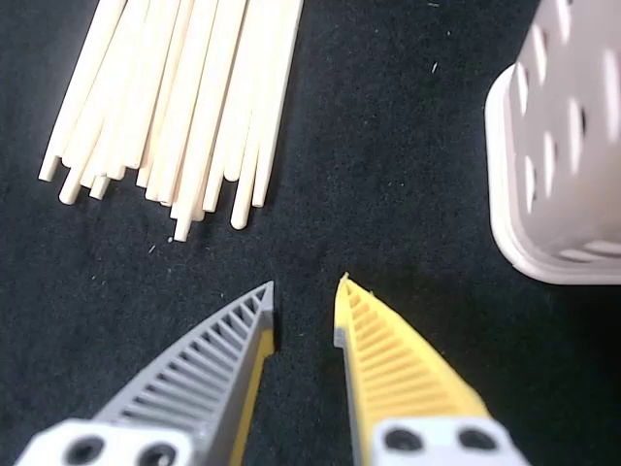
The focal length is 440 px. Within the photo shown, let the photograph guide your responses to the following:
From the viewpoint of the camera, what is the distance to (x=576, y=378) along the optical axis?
12.9 centimetres

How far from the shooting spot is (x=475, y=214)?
0.469 feet

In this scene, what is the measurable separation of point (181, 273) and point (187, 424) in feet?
0.274

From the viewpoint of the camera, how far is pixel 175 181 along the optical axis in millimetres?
163

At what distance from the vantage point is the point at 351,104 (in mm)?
159

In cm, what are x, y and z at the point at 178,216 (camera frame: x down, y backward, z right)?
(-0.4, -16.0, -4.4)

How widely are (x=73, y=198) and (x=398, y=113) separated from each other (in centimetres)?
12.8

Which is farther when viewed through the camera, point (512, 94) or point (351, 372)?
point (512, 94)

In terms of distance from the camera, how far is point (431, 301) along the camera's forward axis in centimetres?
14.1

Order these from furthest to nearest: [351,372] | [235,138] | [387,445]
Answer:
1. [235,138]
2. [351,372]
3. [387,445]

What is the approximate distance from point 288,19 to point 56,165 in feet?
0.358

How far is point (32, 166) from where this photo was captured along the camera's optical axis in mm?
183

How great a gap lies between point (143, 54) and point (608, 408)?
199 mm

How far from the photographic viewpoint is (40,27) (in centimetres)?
19.7

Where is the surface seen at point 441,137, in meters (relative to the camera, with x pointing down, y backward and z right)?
(-0.031, -0.150, 0.048)

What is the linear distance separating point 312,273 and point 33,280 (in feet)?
0.365

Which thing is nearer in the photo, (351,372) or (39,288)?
(351,372)

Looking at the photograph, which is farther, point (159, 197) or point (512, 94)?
point (159, 197)

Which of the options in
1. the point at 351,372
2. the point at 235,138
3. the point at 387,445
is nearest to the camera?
the point at 387,445

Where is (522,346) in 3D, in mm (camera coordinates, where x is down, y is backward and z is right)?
(36, -133, 67)

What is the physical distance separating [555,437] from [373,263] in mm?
72

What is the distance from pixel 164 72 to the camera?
0.173 metres

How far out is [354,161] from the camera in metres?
0.155
